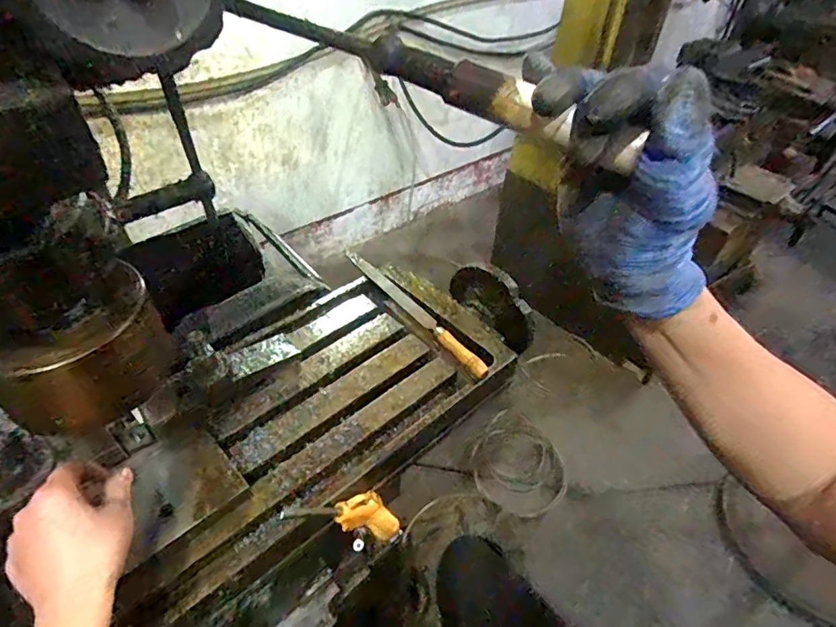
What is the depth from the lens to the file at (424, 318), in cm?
65.6
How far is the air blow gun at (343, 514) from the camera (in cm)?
50.7
